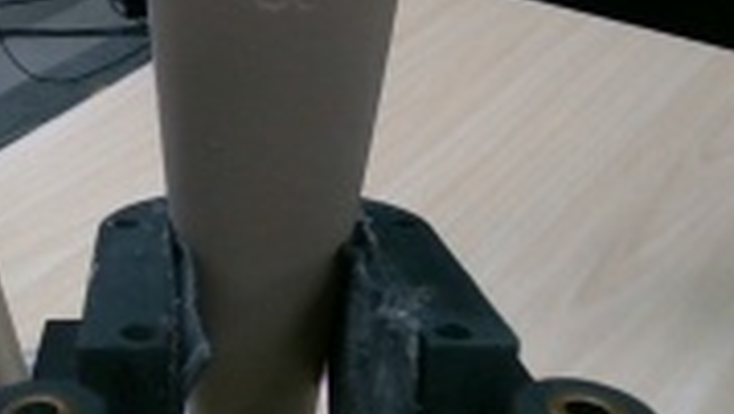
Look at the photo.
**Question:** What distance separates the spot @ (280, 129) from the camera? Give it in cm. No need to be exact.
**Answer:** 8

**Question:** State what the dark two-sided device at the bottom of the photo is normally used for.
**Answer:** It is a gripper, normally used for grasping and holding objects.

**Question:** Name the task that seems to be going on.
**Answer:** Gripping an object

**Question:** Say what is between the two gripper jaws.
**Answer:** A smooth, pale tapered object

